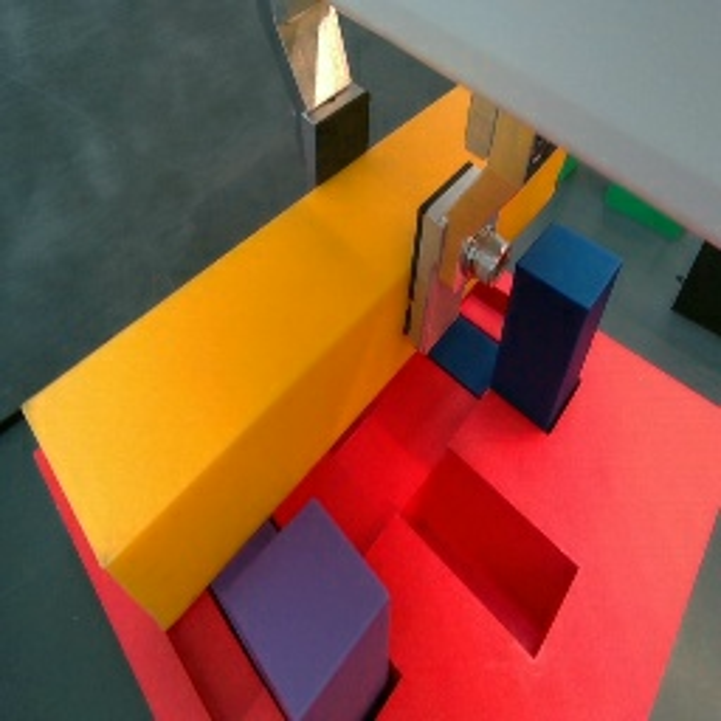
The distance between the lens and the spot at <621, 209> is 14.9 inches.
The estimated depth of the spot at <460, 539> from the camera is 8.4 inches.
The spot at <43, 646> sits 8.2 inches from the camera.
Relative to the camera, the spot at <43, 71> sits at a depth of 11.6 inches.
